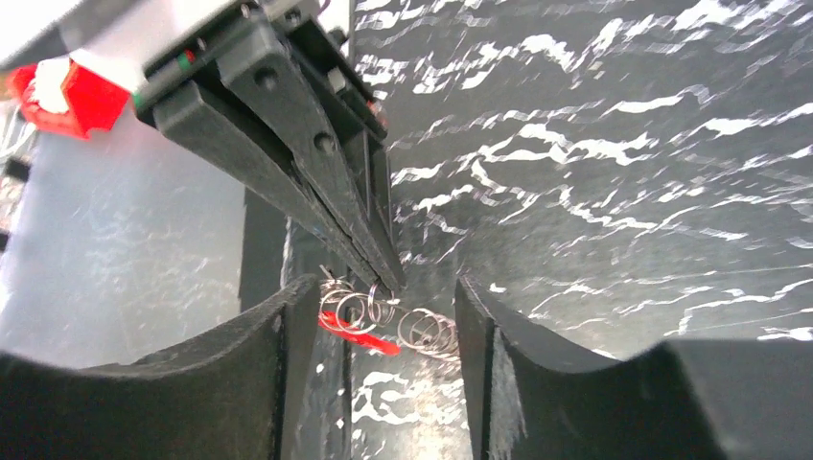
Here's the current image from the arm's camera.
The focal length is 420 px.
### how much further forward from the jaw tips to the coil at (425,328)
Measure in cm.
8.9

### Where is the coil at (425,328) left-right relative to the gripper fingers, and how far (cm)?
right 2.5

